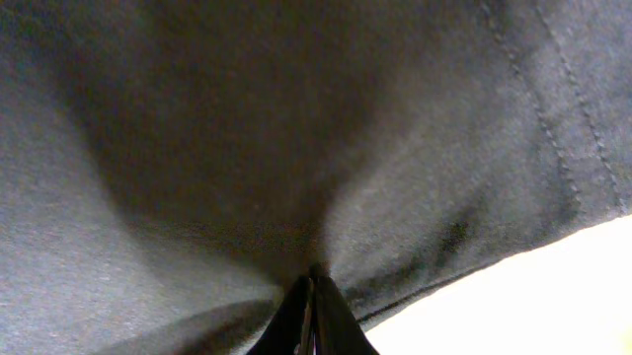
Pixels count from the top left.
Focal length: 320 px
far object the spot at (484, 255) vs the spot at (533, 337):
The spot at (533, 337).
the spot at (220, 266) observed depth:
0.086 m.
distance between the spot at (500, 25) and the spot at (533, 337):
0.130 m.
the spot at (500, 25) depth value:
0.058 m.
camera-to-spot at (364, 147) distance:
0.069 m.
the spot at (259, 299) ↔ the spot at (484, 255) distance:
0.065 m.
